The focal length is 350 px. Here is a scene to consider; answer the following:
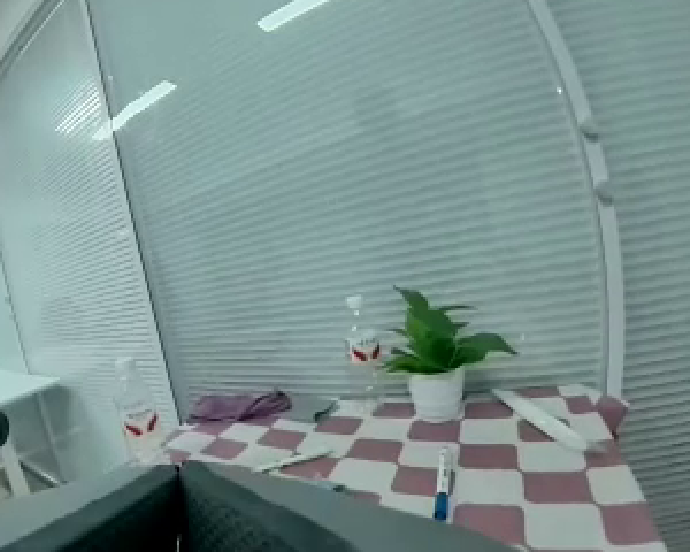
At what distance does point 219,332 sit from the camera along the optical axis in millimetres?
898

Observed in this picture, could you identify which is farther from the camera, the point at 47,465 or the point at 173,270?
the point at 47,465

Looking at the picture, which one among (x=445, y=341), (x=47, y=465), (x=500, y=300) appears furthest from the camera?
(x=47, y=465)

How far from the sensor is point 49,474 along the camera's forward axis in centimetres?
127.8

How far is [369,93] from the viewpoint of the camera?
72.9 centimetres

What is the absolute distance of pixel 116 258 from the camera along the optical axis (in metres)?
0.95

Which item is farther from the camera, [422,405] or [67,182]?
[67,182]

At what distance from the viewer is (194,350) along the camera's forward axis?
926mm

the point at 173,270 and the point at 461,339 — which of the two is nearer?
the point at 461,339

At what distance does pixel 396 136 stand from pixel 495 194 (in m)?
0.22

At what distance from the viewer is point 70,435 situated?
1.16 metres

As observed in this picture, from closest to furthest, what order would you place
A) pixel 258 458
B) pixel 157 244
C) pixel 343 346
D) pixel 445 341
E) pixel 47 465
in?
pixel 258 458, pixel 445 341, pixel 343 346, pixel 157 244, pixel 47 465

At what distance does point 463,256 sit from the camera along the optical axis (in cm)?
73.4

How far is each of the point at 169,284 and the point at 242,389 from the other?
14.86 inches

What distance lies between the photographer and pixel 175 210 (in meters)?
0.87

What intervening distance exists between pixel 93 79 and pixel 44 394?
1475 millimetres

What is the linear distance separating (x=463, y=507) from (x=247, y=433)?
0.42 meters

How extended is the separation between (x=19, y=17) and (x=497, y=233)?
78.54 inches

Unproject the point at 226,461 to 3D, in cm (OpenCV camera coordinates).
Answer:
(-18.6, 33.2, 54.8)

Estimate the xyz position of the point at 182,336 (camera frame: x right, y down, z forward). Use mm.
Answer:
(-461, 182, 930)

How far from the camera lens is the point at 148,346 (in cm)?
95.7

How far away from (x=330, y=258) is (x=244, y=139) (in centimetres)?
35.5

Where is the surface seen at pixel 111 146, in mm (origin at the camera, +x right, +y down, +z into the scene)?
(-706, -443, 900)
